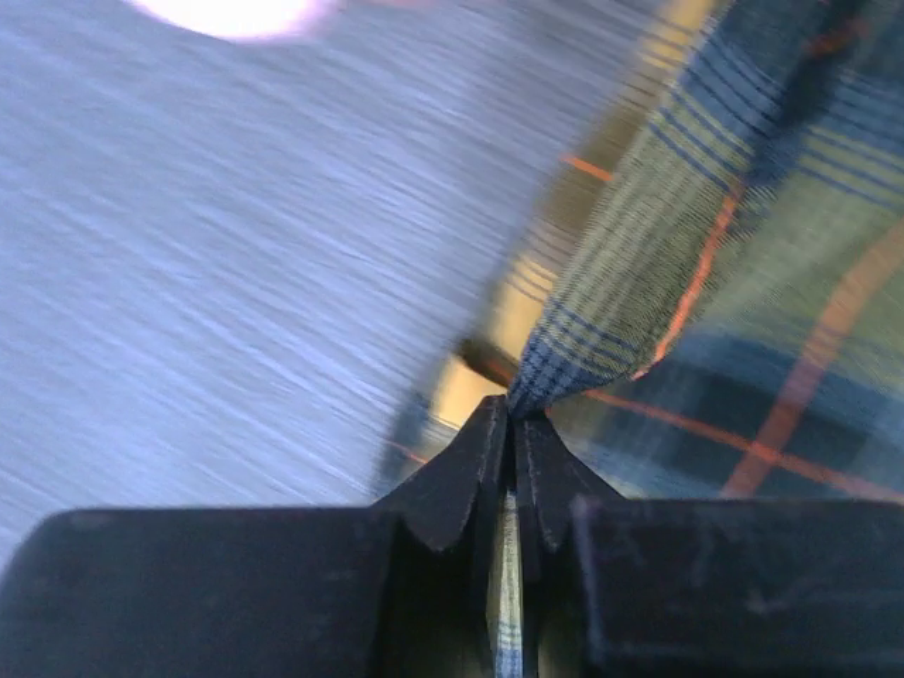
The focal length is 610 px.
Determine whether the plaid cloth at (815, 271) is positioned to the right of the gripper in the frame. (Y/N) Y
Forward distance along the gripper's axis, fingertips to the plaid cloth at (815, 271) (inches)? 0.7in
